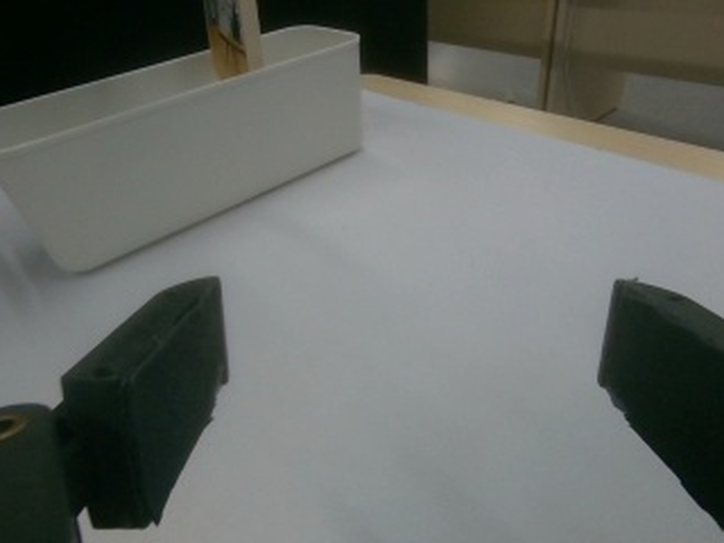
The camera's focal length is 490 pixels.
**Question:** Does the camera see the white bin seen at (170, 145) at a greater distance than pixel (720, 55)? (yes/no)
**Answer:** no

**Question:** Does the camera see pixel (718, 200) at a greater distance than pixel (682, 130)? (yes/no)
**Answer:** no

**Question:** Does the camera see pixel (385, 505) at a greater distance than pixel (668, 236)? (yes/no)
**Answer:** no

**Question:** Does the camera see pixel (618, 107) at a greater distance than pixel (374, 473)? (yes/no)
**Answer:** yes

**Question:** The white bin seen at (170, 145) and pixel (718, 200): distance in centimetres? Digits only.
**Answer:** 36.8

